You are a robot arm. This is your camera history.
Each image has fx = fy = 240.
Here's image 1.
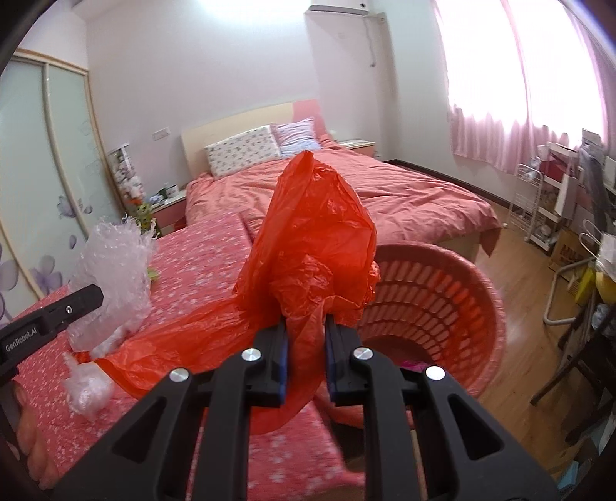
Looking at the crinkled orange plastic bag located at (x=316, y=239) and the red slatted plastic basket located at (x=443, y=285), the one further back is the red slatted plastic basket.
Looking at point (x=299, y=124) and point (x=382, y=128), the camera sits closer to point (x=299, y=124).
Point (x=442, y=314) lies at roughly 35.0 cm from the camera.
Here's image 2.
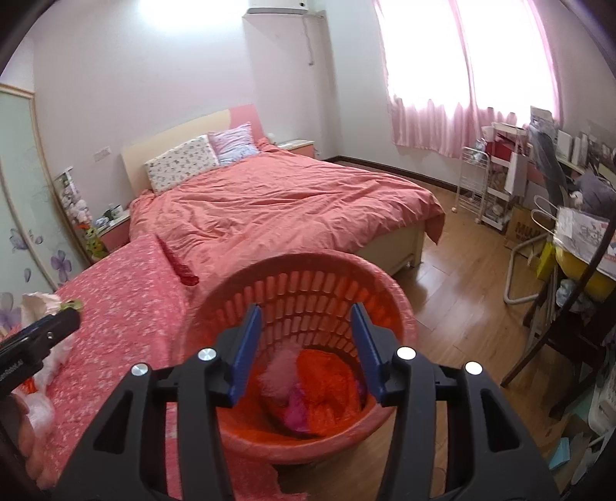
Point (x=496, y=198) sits 140.6 cm from the camera.
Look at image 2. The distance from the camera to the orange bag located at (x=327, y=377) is 33.8 cm.
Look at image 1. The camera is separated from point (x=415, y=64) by 189.5 cm.
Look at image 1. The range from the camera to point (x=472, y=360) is 23.5 cm.
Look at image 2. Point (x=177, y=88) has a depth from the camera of 167.9 cm.
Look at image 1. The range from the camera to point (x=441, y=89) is 179.8 cm.
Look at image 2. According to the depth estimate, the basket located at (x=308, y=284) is 37.1 cm from the camera.
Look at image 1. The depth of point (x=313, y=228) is 11.7 cm.
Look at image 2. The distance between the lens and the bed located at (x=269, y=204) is 115.4 cm.
